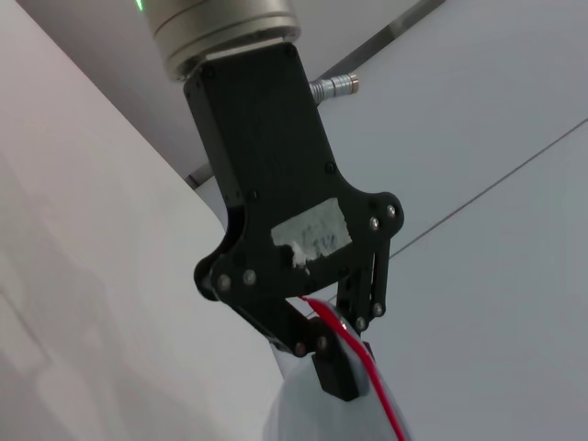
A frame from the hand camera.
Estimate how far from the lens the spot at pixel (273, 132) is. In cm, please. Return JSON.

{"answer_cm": 18.8}

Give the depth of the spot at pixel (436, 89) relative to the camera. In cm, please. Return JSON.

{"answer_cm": 75.5}

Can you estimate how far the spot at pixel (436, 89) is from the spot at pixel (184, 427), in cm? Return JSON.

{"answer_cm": 57.8}

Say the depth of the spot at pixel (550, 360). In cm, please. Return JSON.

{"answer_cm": 50.2}

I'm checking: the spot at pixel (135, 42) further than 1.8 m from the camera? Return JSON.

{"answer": false}

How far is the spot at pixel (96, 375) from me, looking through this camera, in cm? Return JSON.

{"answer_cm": 28.5}

